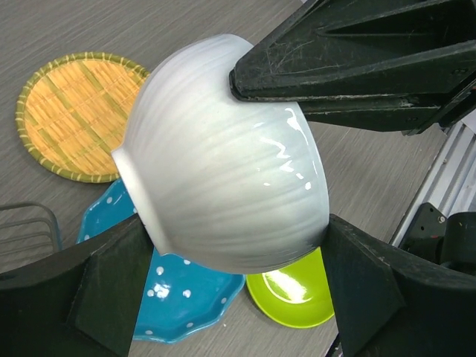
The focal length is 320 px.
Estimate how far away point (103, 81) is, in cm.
41.9
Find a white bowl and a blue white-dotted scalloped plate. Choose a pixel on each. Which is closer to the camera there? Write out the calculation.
White bowl: pixel (216, 156), depth: about 11.1 cm
Blue white-dotted scalloped plate: pixel (190, 293), depth: about 37.7 cm
Comparison: 11.1 < 37.7
Answer: white bowl
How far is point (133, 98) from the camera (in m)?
0.426
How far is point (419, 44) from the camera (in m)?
0.115
